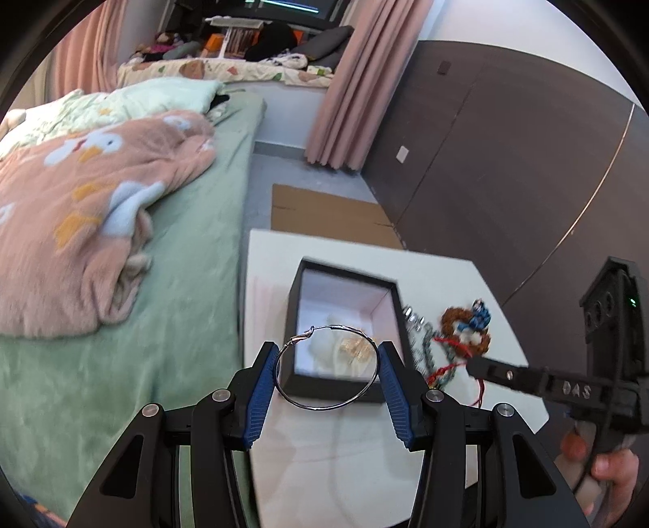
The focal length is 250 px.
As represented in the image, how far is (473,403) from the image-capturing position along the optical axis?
0.25m

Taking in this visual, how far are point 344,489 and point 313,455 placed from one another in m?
0.04

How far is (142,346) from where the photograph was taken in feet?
0.59

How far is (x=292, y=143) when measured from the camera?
5.087 ft

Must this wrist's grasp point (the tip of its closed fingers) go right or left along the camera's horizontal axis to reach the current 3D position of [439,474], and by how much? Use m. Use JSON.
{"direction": "right", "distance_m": 0.027}

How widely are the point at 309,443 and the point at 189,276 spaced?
0.687ft

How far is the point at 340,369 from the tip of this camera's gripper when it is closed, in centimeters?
11.0

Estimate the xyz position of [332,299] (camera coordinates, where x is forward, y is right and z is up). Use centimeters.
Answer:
(27.2, 0.6, -1.8)

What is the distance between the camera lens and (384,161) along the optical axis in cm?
146.0

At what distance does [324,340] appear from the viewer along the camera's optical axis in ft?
0.81

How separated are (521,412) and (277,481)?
345 mm

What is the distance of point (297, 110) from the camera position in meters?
1.36

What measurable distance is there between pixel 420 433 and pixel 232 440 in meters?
0.06

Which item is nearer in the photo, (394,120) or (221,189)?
(221,189)

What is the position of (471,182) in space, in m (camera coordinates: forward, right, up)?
(0.830, 0.585, 0.405)

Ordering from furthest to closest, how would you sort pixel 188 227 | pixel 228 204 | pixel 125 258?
pixel 228 204
pixel 188 227
pixel 125 258

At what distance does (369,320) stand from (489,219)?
773 mm

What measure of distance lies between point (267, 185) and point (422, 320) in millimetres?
1219

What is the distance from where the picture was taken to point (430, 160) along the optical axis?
1.06 m

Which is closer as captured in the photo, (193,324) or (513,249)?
(193,324)

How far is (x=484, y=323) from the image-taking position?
1.044 feet

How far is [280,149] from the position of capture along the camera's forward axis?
61.03 inches

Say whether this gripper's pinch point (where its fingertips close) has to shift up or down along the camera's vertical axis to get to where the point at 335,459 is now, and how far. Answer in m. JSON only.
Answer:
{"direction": "down", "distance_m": 0.113}

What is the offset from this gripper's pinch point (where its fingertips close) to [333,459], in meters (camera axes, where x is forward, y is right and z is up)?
(0.040, 0.006, -0.113)

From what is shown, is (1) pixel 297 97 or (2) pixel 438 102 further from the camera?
(1) pixel 297 97

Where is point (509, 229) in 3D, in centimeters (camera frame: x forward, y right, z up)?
(67.2, 62.5, 18.0)

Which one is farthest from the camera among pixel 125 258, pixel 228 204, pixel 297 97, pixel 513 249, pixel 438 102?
pixel 297 97
